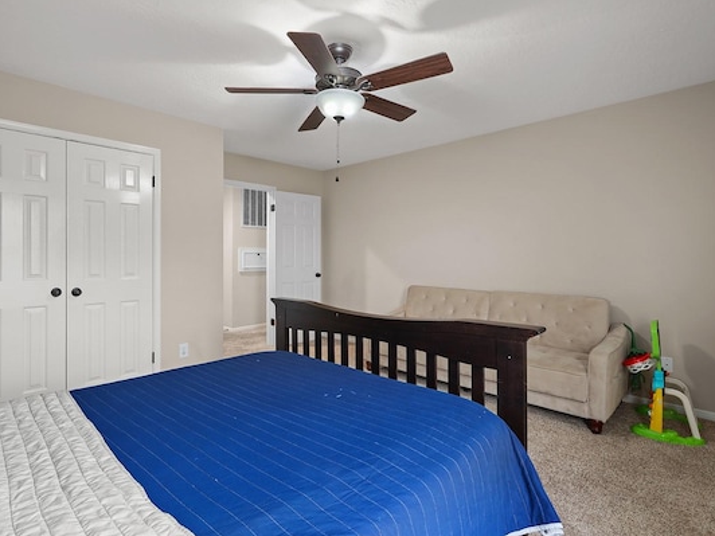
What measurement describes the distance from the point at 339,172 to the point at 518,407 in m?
4.32

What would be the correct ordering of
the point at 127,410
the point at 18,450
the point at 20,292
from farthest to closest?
the point at 20,292 > the point at 127,410 > the point at 18,450

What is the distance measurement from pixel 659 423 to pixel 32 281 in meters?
4.31

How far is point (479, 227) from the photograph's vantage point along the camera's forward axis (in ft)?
13.5

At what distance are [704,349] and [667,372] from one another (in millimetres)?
285

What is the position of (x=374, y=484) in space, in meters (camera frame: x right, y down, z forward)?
(0.04, 0.52, 0.96)

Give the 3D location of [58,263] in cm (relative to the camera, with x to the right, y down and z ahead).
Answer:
(-214, -3, 272)

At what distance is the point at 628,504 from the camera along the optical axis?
6.46 feet

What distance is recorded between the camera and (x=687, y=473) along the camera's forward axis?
2.25 metres

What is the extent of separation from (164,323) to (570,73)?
141 inches

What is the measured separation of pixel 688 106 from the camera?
2.99 m

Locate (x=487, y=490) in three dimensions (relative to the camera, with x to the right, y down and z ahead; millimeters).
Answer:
(375, 651, 1188)

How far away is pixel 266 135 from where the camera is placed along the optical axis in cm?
384

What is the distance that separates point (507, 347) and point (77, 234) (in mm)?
2964

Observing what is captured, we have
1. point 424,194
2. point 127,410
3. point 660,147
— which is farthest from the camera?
point 424,194

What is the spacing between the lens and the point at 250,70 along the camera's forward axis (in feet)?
8.23

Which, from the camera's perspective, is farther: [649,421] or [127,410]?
[649,421]

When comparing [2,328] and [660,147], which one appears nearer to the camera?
[2,328]

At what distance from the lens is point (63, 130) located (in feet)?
8.93

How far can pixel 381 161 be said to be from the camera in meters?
4.92

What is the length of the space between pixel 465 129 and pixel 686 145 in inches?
64.7

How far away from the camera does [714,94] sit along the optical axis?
2894mm
